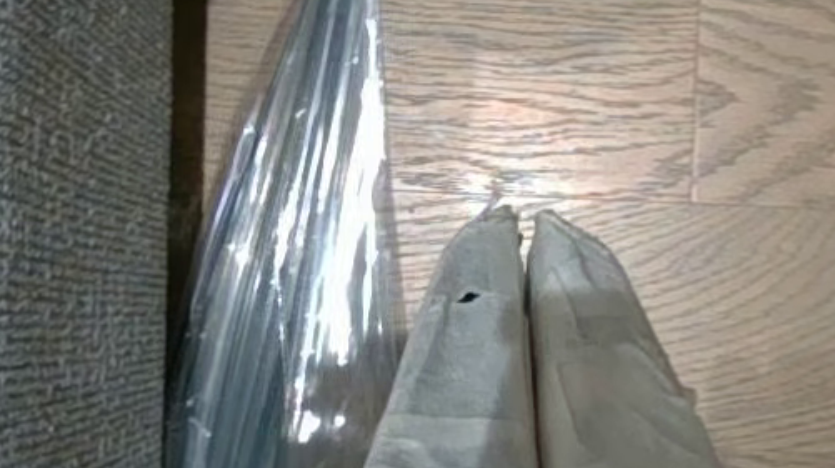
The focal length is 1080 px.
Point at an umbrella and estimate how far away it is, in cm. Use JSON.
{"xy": [287, 343], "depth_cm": 52.1}
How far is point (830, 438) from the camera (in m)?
0.581
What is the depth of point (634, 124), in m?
0.584
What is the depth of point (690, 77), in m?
0.582
